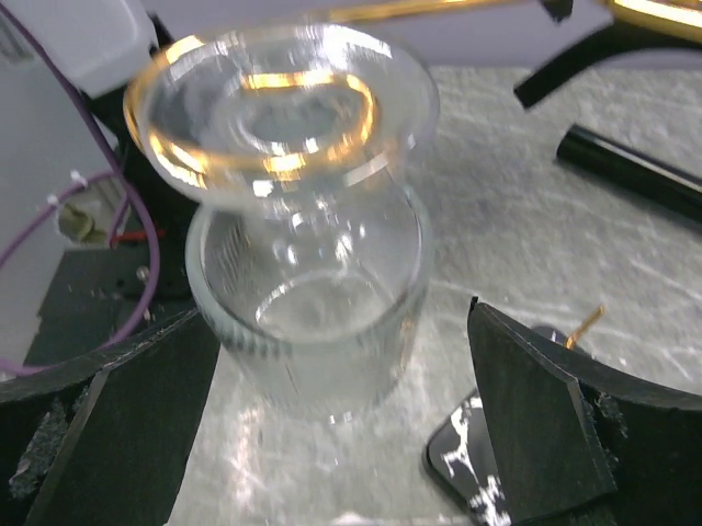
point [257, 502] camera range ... 264 mm
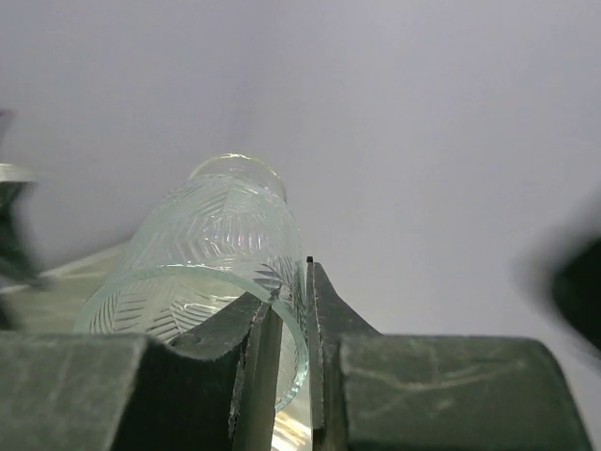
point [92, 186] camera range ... 652 mm
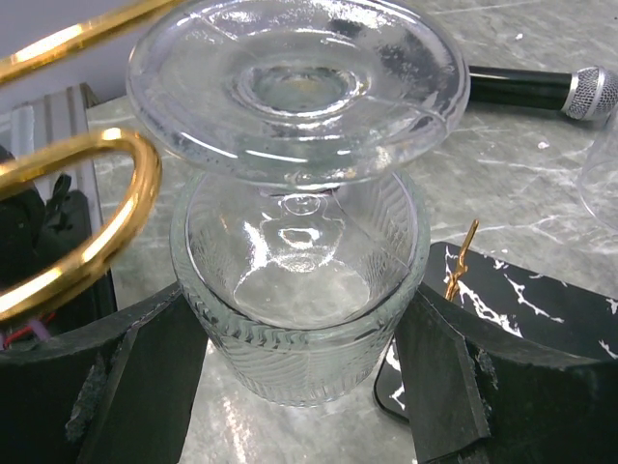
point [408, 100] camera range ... 79 mm
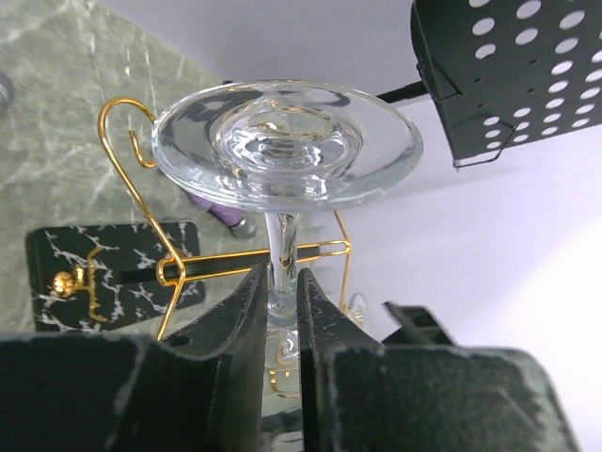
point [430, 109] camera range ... 984 mm
